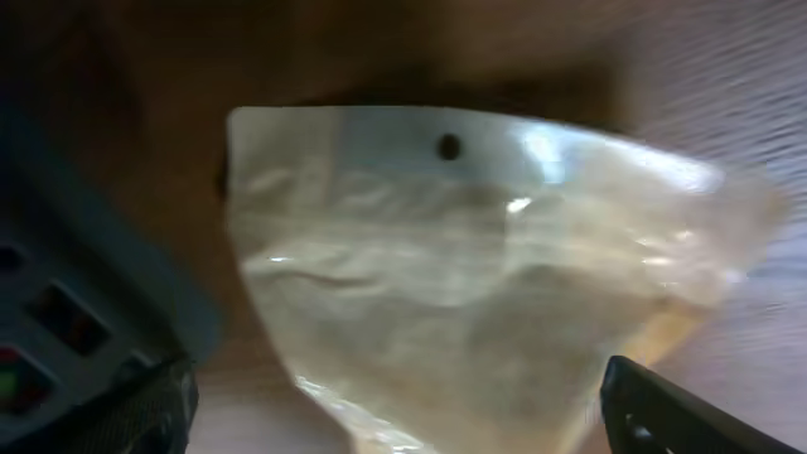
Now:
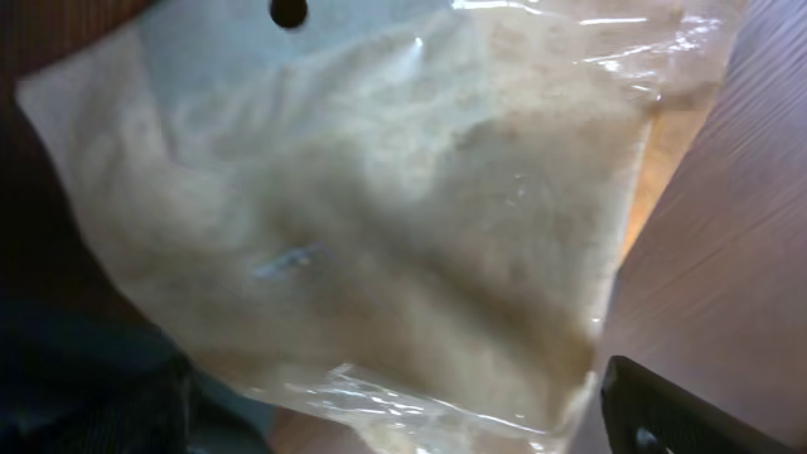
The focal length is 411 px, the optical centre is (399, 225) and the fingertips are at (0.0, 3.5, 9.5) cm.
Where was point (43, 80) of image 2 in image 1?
[253, 109]
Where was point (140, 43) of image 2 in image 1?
[339, 122]
